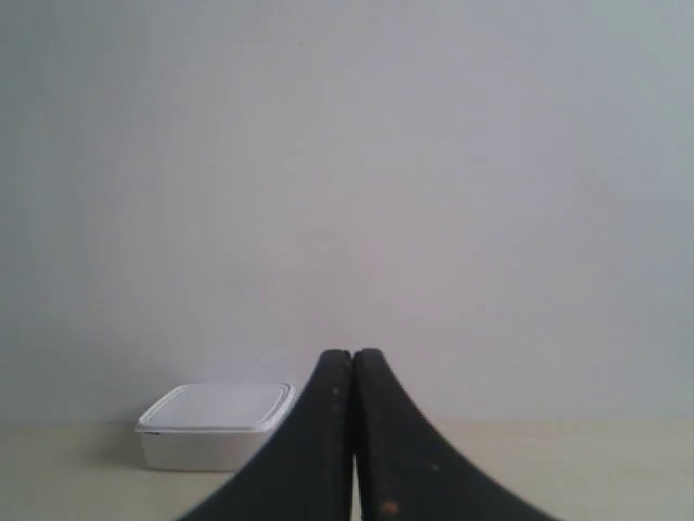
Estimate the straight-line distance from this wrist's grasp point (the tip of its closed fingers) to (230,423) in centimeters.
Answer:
54.4

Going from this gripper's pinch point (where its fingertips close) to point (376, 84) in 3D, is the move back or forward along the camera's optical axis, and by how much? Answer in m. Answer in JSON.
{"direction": "forward", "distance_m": 0.508}

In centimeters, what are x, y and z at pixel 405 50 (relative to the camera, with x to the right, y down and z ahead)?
(6.8, -21.6, 61.6)

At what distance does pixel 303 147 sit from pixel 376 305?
0.734 ft

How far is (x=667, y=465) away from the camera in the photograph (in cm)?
58.0

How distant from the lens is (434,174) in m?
0.65

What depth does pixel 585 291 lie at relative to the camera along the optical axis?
0.66 m

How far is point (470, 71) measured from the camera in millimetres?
617

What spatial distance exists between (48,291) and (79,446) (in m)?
0.21

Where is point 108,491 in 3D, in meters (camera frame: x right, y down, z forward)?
(-0.263, 0.280, 0.600)

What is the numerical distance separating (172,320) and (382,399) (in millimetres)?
684

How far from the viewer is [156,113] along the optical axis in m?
0.66

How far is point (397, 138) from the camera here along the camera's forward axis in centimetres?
64.3

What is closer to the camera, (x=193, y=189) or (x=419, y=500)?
(x=419, y=500)

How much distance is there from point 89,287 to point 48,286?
0.184 feet

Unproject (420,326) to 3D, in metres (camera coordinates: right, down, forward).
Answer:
(0.097, 0.114, 0.696)

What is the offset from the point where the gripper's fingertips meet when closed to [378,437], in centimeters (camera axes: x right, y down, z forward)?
(0.3, -0.4, -4.0)

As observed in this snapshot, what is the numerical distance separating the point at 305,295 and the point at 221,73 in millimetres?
294

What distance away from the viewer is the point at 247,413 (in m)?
0.64

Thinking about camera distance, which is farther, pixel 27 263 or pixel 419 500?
pixel 27 263

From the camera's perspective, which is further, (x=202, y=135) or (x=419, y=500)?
(x=202, y=135)

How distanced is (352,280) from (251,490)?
0.62 meters

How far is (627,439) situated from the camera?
63.6 centimetres

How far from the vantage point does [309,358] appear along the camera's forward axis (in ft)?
2.37

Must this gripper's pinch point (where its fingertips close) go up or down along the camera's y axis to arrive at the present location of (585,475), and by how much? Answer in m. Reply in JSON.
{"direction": "down", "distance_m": 0.218}
